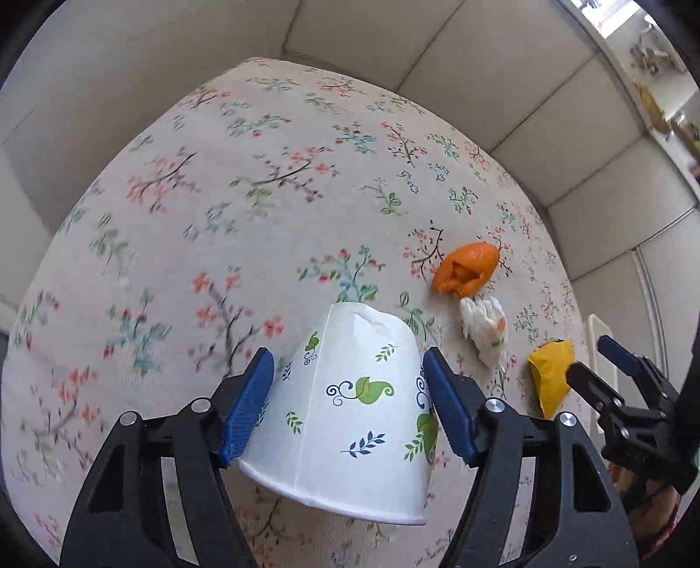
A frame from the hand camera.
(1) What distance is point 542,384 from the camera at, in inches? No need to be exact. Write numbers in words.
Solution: Eight inches
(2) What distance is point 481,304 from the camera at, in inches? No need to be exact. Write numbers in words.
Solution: Seven inches
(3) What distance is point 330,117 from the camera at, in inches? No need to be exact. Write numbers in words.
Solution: Eight inches
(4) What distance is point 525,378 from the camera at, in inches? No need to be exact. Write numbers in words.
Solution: Eight inches
